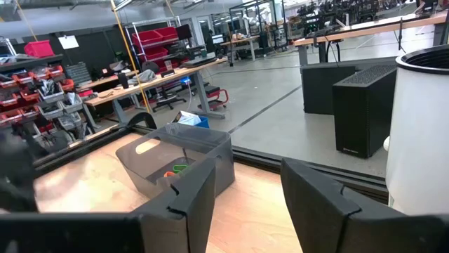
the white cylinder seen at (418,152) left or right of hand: Right
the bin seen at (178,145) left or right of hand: Left
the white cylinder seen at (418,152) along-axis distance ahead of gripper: 2 centimeters
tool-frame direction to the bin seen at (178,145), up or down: Down
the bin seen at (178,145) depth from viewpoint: 50 centimeters
